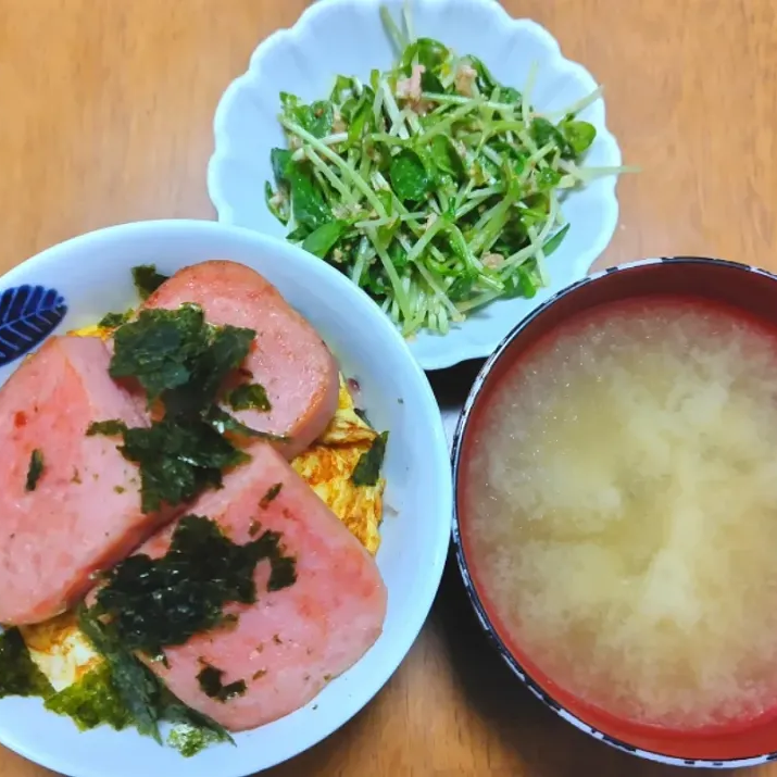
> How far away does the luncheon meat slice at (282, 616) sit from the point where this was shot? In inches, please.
12.5 in
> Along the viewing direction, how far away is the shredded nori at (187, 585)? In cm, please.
31.0 cm
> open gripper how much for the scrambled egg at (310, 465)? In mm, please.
105 mm
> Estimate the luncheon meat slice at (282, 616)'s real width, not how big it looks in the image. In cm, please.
6.0 cm
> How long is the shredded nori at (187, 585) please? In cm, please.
4.5 cm
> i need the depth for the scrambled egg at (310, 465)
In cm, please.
34.1 cm
